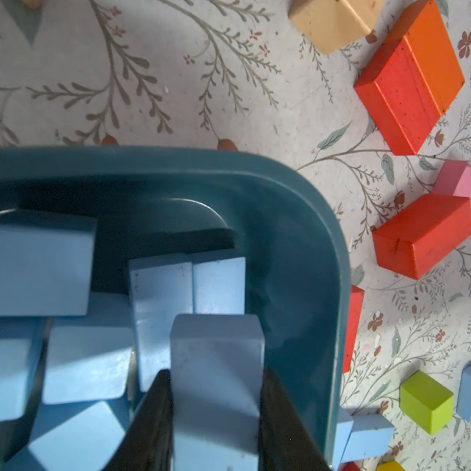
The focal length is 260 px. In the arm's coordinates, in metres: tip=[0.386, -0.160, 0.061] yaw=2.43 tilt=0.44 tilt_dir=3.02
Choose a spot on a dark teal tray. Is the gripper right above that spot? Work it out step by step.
Dark teal tray: at (168, 200)
Going straight down, the gripper lands at: (222, 382)
Offset right in the picture ≈ -0.009 m
Offset up in the picture ≈ 0.057 m
Picture right, in the arm's axes = (cos(yaw), sin(yaw)) = (cos(2.43), sin(2.43)) = (-0.757, 0.653)
Picture up, in the arm's axes = (-sin(yaw), cos(yaw)) = (-0.653, -0.757)
Move = offset right × picture right + offset up × picture up = -0.009 × (-0.757, 0.653) + 0.057 × (-0.653, -0.757) = (-0.030, -0.049) m
Goal = tip + move = (0.386, -0.160) + (-0.030, -0.049) = (0.356, -0.209) m
Length of the move = √((-0.030)² + (-0.049)²) = 0.057 m
Lined up (within 0.02 m)? 0.057 ≥ 0.02, so no
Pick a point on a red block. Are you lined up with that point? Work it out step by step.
Red block: at (430, 228)
Going straight down, the gripper lands at: (222, 382)
Offset right in the picture ≈ 0.156 m
Offset up in the picture ≈ 0.035 m
Picture right, in the arm's axes = (cos(yaw), sin(yaw)) = (cos(2.43), sin(2.43)) = (-0.757, 0.653)
Picture up, in the arm's axes = (-sin(yaw), cos(yaw)) = (-0.653, -0.757)
Move = offset right × picture right + offset up × picture up = 0.156 × (-0.757, 0.653) + 0.035 × (-0.653, -0.757) = (-0.141, 0.075) m
Goal = tip + move = (0.386, -0.160) + (-0.141, 0.075) = (0.245, -0.085) m
Length of the move = √((-0.141)² + 0.075²) = 0.160 m
Lined up (within 0.02 m)? 0.160 ≥ 0.02, so no
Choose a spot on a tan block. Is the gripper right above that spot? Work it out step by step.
Tan block: at (333, 22)
Going straight down, the gripper lands at: (222, 382)
Offset right in the picture ≈ 0.067 m
Offset up in the picture ≈ 0.132 m
Picture right, in the arm's axes = (cos(yaw), sin(yaw)) = (cos(2.43), sin(2.43)) = (-0.757, 0.653)
Picture up, in the arm's axes = (-sin(yaw), cos(yaw)) = (-0.653, -0.757)
Move = offset right × picture right + offset up × picture up = 0.067 × (-0.757, 0.653) + 0.132 × (-0.653, -0.757) = (-0.137, -0.056) m
Goal = tip + move = (0.386, -0.160) + (-0.137, -0.056) = (0.249, -0.216) m
Length of the move = √((-0.137)² + (-0.056)²) = 0.148 m
Lined up (within 0.02 m)? 0.148 ≥ 0.02, so no
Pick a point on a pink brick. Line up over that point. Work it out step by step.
Pink brick: at (459, 180)
Going straight down, the gripper lands at: (222, 382)
Offset right in the picture ≈ 0.192 m
Offset up in the picture ≈ 0.062 m
Picture right, in the arm's axes = (cos(yaw), sin(yaw)) = (cos(2.43), sin(2.43)) = (-0.757, 0.653)
Picture up, in the arm's axes = (-sin(yaw), cos(yaw)) = (-0.653, -0.757)
Move = offset right × picture right + offset up × picture up = 0.192 × (-0.757, 0.653) + 0.062 × (-0.653, -0.757) = (-0.186, 0.078) m
Goal = tip + move = (0.386, -0.160) + (-0.186, 0.078) = (0.200, -0.082) m
Length of the move = √((-0.186)² + 0.078²) = 0.202 m
Lined up already (within 0.02 m)? 0.202 ≥ 0.02, so no
